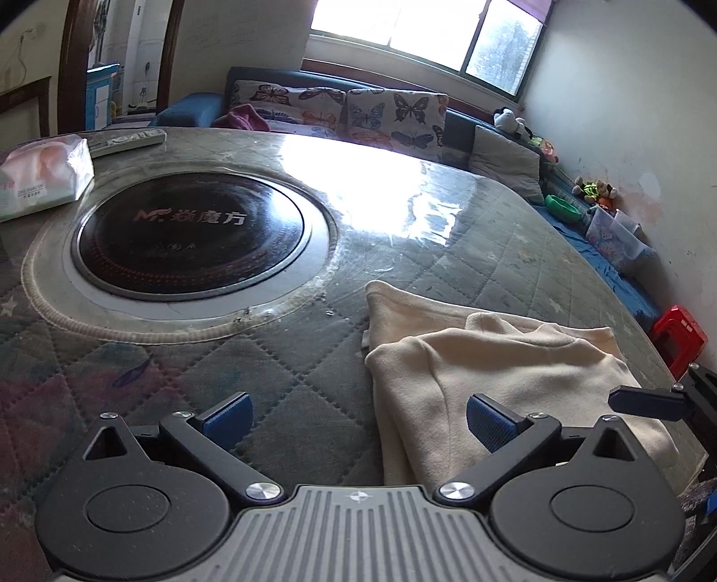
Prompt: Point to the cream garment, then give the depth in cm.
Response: x=489, y=376, 19.5 centimeters

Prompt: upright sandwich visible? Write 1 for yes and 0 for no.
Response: 0

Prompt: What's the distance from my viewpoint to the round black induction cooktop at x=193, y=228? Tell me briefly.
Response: Maybe 26.2 centimeters.

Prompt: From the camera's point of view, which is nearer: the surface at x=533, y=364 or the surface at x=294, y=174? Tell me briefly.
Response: the surface at x=533, y=364

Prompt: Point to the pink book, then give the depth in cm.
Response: I don't see the pink book anywhere in the frame.

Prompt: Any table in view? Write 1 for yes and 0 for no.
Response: 1

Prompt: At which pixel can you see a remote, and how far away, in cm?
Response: x=128, y=141, 35.1 centimeters

